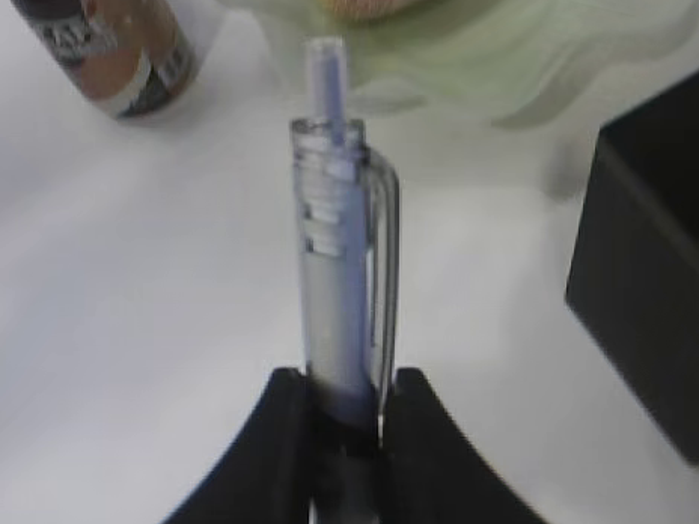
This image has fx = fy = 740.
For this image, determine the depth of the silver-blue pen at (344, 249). 10.7 centimeters.
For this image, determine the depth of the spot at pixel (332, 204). 10.5 centimeters.
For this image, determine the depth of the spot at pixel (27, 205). 35.9 centimeters.
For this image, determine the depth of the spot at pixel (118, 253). 33.7 centimeters.
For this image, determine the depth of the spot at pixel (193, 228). 33.5 centimeters.
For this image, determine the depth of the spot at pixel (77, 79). 33.8 centimeters.
